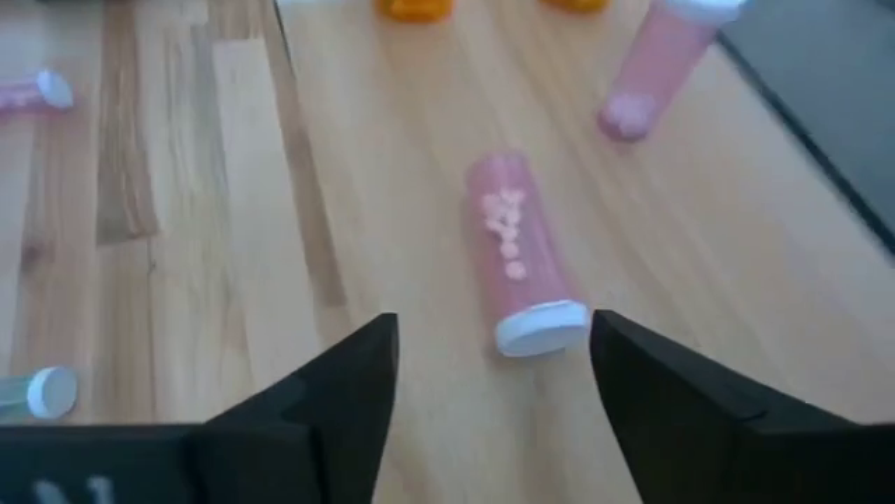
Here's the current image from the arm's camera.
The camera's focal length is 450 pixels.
[request] For the fingers to point straight at the pink white-capped bottle at pixel 38,93, how much horizontal and vertical travel is needed?
[reply] Left by 0.317m / up by 0.051m
[request] how much further does the gripper need to advance to be level with the pink white-capped bottle at pixel 38,93
[reply] 0.255m
